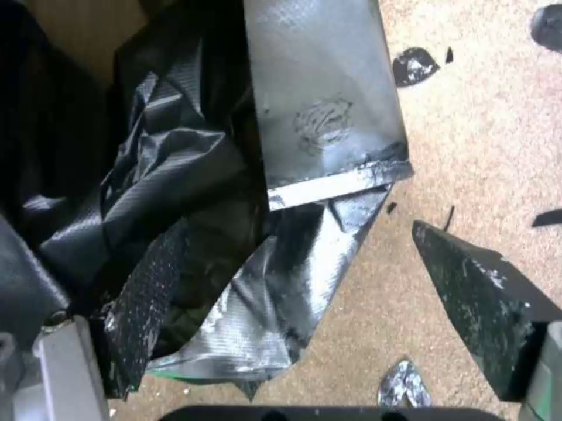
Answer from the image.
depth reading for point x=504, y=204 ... 343 mm.
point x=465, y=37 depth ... 420 mm.
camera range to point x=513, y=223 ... 335 mm.
